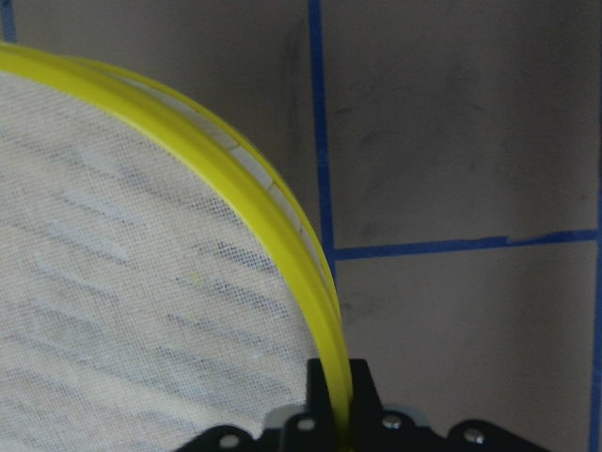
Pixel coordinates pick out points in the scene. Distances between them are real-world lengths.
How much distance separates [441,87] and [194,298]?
27.2 cm

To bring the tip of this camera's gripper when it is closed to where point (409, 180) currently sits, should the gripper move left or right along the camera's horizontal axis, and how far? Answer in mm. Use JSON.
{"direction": "right", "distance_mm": 71}

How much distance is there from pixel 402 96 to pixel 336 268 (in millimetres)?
146

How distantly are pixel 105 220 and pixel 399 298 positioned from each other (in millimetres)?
269

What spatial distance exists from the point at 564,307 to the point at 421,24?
0.850 ft

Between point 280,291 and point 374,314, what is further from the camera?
point 374,314

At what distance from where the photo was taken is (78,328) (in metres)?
0.15

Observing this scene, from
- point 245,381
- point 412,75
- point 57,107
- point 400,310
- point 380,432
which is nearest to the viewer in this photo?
point 380,432

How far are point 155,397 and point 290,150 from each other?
224 millimetres

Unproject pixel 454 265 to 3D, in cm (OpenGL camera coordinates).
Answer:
(12.2, -3.4, -35.8)

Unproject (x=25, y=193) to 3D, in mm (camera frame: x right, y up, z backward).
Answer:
(-91, 10, -140)

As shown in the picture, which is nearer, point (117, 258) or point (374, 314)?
point (117, 258)

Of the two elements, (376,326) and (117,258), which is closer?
(117,258)

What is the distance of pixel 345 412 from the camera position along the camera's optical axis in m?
0.13

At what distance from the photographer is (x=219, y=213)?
0.14 metres

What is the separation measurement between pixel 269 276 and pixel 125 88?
0.07m

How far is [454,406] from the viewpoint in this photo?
1.232 feet

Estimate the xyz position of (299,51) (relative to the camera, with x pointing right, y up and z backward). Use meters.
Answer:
(-0.005, 0.131, -0.332)

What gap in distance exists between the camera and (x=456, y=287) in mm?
361

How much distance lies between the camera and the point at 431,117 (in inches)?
13.41

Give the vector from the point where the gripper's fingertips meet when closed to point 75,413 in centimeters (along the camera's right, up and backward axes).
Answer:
(-9.8, -1.2, -0.4)

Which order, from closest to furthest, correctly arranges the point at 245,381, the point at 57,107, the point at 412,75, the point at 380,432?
the point at 380,432
the point at 57,107
the point at 245,381
the point at 412,75

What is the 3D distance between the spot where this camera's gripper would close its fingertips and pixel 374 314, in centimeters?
20.9

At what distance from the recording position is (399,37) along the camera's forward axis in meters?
0.33

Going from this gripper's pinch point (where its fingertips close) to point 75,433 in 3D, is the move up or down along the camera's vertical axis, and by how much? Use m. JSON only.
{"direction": "down", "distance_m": 0.021}

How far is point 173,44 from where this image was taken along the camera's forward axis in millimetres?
330

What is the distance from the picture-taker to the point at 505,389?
37.4 centimetres
